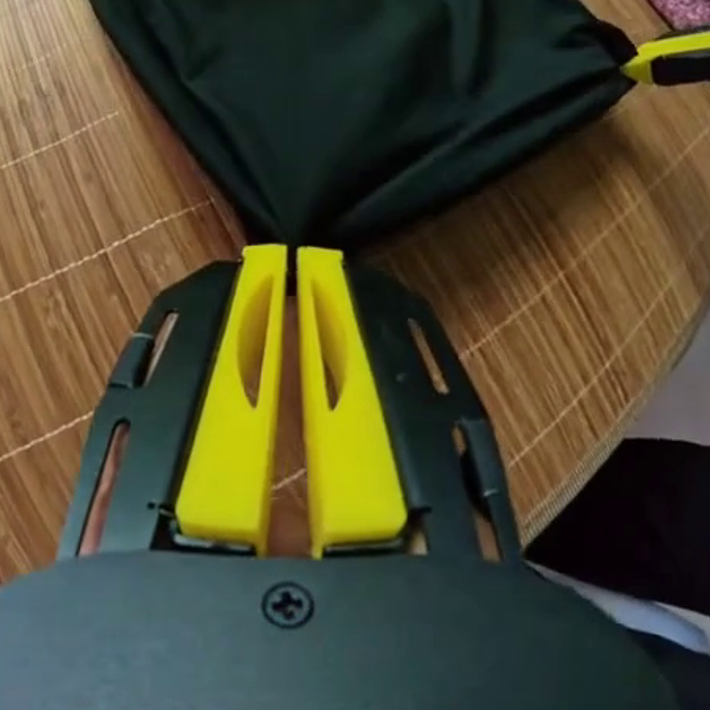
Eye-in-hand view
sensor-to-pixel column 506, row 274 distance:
10.1 in.
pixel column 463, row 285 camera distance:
9.7 in.
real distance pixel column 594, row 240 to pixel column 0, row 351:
14.3 in.
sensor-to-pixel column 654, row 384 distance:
11.7 in.
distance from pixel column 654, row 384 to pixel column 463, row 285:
7.2 in.
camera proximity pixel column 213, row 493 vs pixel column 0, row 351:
Pixel column 213, row 493.
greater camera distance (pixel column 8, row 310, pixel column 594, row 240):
Pixel column 594, row 240.
